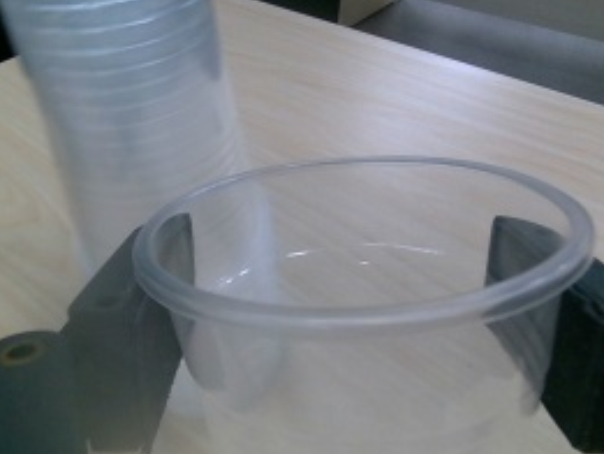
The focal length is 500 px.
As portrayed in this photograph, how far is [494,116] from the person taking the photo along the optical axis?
38.2 cm

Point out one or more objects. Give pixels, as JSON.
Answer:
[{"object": "clear cup", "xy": [364, 290]}]

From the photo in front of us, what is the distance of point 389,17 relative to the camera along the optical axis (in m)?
2.168

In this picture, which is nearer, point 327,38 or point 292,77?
point 292,77

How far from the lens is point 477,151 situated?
0.352 meters

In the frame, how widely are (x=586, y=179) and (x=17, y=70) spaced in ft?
1.609

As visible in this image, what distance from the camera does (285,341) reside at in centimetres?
6.0

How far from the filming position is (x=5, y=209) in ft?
1.075

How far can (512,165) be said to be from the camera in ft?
1.115

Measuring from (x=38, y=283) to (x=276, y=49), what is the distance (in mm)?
305

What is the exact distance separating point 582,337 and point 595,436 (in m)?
0.015

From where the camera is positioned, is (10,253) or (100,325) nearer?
(100,325)

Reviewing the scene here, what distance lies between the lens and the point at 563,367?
0.075 metres

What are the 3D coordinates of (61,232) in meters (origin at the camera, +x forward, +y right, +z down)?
(0.310, -0.150, 0.004)

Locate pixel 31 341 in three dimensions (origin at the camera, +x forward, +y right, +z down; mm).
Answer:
(66, -36, 15)

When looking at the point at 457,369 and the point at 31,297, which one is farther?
the point at 31,297

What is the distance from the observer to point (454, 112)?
38.8 cm

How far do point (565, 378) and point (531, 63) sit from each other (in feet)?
6.107
